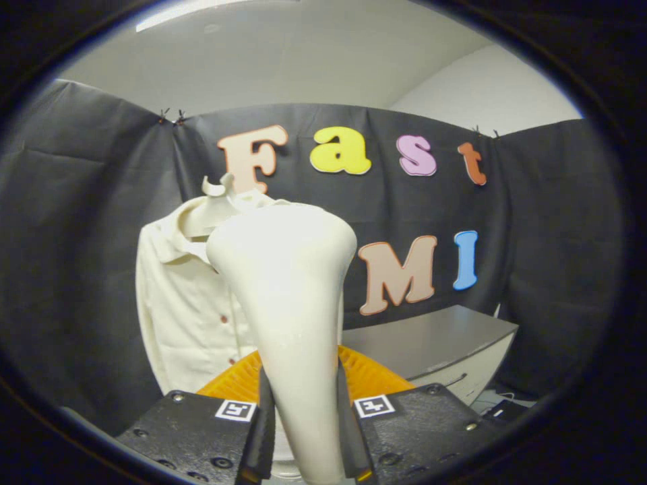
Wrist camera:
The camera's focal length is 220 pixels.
What depth does the camera see the shirt at (183, 303) at? I need it in cm. Leave out the unit. -> 31.5
Could you check if the spot at pixel (358, 374) is closer to the camera than 21 cm? -> Yes.
Need depth of the grey worktop at (436, 337) from the camera. I need it in cm. Leave out the unit. -> 49.6
is the spot at pixel (417, 203) closer than 100 cm to the camera -> Yes.
Based on this photo, what's the distance between the shirt at (183, 303) and the spot at pixel (474, 228)? I need it in cm. Leave out the unit. -> 110.6
